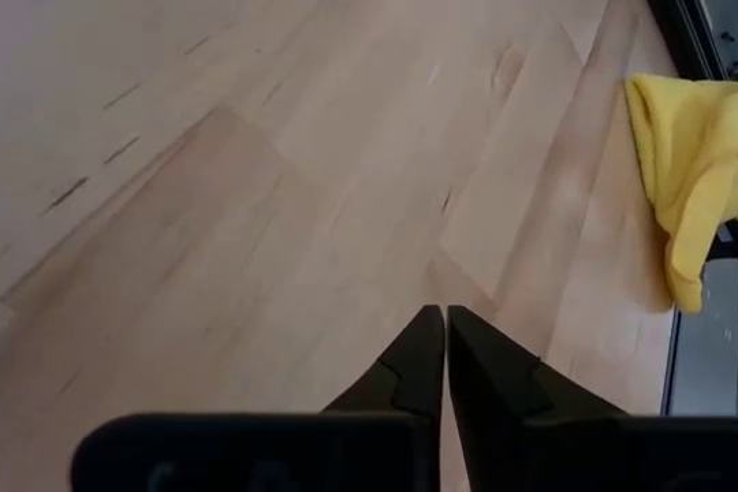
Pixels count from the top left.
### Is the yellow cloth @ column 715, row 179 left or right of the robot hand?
Right.

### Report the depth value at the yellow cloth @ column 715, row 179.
0.313 m.

